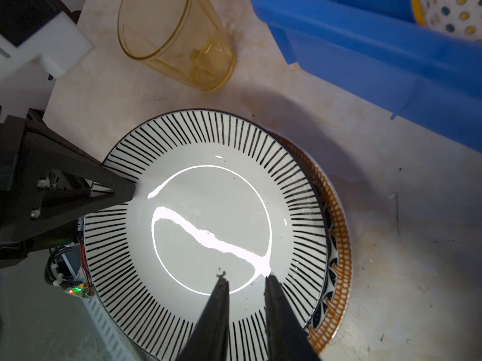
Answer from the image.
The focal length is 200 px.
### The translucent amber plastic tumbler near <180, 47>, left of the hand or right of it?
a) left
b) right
a

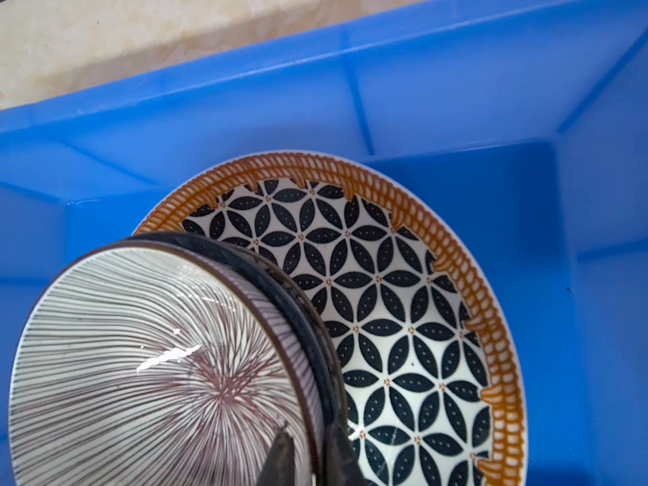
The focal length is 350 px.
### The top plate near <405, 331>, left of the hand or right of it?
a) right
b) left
a

